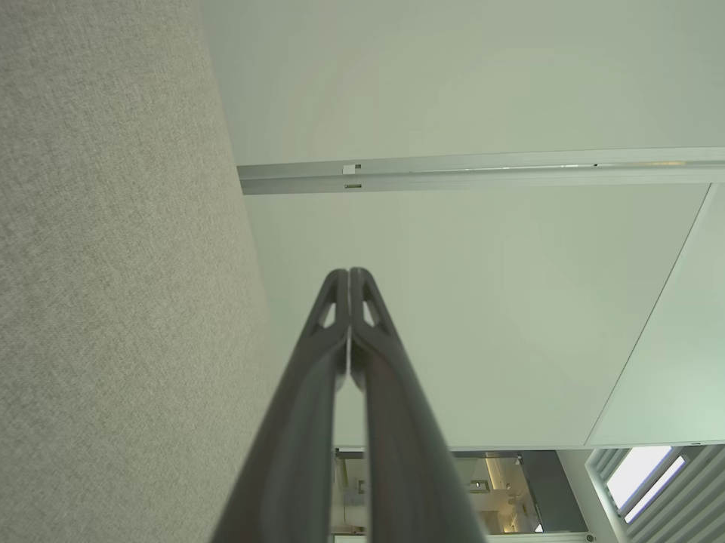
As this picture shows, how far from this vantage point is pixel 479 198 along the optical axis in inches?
30.89

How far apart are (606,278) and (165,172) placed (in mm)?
978

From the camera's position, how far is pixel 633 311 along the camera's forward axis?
0.972 m

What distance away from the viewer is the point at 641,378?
1.120 m

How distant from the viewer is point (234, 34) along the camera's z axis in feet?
1.943

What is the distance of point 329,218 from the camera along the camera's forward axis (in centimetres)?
81.4

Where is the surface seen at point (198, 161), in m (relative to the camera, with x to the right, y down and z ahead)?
(-0.137, -0.092, 0.296)

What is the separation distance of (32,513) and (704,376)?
1510 mm

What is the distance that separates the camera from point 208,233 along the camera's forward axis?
312 millimetres

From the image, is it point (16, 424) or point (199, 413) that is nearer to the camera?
point (16, 424)

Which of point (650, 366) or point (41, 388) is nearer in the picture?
point (41, 388)

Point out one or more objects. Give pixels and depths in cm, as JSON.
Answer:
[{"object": "cushion", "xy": [43, 301], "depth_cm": 15.2}]

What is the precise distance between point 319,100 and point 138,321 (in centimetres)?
56.4

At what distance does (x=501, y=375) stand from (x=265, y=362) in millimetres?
845

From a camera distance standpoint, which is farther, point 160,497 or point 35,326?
point 160,497

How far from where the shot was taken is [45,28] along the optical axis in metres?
0.147

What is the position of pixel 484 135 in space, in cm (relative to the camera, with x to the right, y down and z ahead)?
(22.9, -25.7, 70.1)

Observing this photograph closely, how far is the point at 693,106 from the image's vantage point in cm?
66.8
